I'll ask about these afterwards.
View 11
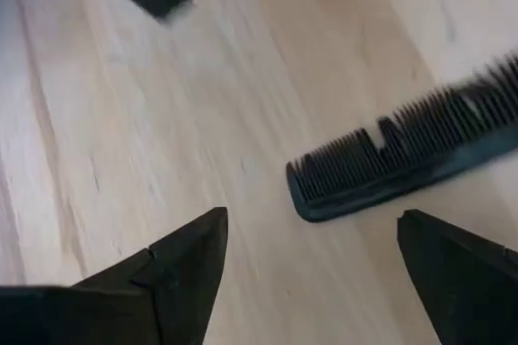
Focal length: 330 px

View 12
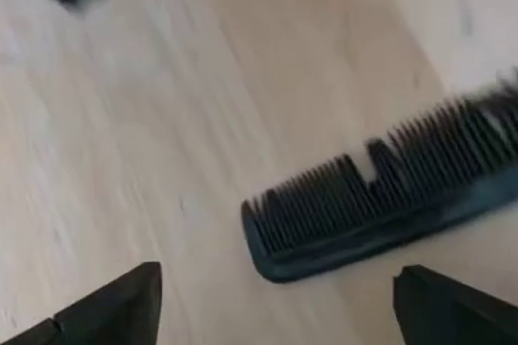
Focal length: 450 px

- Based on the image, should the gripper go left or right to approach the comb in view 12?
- right
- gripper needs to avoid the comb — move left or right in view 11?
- left
